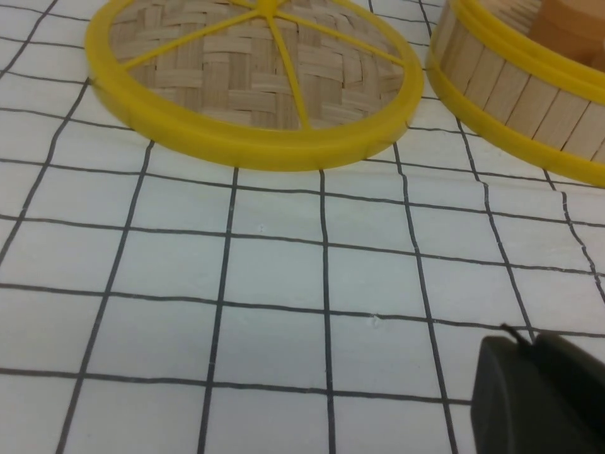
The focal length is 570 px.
Work out which of pixel (350,111) and pixel (112,416) is closer to the camera.
Pixel (112,416).
Work out which of pixel (45,368) and pixel (246,203) is closer to the camera.
Pixel (45,368).
Report the point-to-point distance between pixel (102,137) and pixel (181,218). A rough figure will do.
75 mm.
Can you tell how far pixel (159,110) is from the camera? A rough figure will do.
311 mm.
Let me know the depth of pixel (102,137). A rough figure will do.
315 mm.
